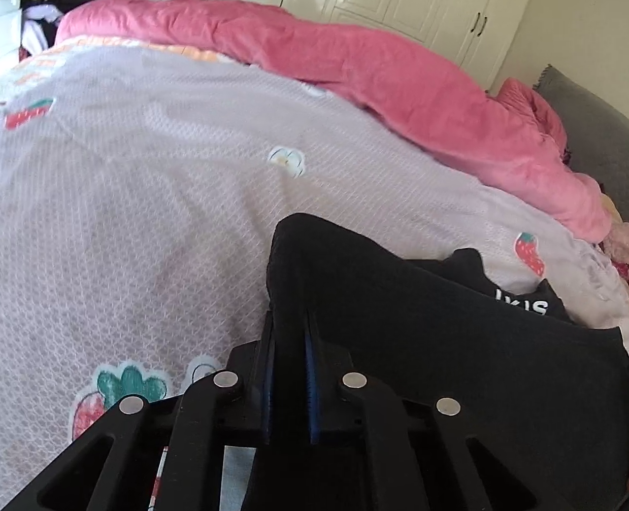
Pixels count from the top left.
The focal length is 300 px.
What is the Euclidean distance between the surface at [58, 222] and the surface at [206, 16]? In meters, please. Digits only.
0.556
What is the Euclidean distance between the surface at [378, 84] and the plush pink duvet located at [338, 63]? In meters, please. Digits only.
0.076
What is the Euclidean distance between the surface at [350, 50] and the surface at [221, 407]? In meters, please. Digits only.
0.514
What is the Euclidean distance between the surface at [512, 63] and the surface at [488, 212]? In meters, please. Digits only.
2.938
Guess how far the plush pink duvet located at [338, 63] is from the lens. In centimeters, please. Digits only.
41.8
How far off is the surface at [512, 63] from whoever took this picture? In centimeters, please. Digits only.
198.6
